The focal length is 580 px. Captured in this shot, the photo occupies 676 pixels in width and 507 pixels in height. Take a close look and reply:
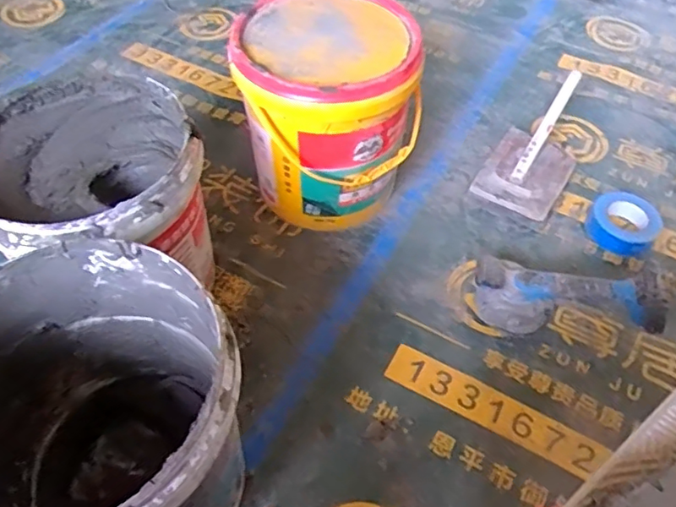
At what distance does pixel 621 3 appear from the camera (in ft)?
5.23

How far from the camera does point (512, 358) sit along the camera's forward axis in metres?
0.96

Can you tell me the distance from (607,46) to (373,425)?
1.21 meters

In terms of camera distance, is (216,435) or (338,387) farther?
(338,387)

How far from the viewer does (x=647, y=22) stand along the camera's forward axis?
5.086 ft

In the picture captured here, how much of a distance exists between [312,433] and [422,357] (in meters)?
0.21

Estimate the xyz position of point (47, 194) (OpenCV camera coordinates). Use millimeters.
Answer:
(-384, -78, 765)

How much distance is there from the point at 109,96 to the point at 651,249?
1005 millimetres

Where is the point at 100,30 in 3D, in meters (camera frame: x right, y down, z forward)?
(-0.609, -0.571, 1.461)

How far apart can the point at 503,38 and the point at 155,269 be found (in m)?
1.24

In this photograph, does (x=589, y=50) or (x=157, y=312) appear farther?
(x=589, y=50)

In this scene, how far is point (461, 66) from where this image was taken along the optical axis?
1.44m

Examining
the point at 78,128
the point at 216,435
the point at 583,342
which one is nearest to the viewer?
the point at 216,435

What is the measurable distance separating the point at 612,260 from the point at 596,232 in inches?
2.41

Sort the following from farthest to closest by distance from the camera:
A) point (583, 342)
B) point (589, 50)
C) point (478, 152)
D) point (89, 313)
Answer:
1. point (589, 50)
2. point (478, 152)
3. point (583, 342)
4. point (89, 313)

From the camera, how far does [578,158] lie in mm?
1245

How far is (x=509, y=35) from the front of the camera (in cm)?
152.2

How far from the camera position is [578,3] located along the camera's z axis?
1595 mm

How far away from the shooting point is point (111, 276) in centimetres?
67.4

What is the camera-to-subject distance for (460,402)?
91.1 cm

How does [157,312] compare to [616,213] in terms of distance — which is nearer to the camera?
[157,312]

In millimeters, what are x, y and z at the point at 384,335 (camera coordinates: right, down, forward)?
(80, 137, 983)

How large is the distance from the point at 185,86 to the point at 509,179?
79.8 centimetres
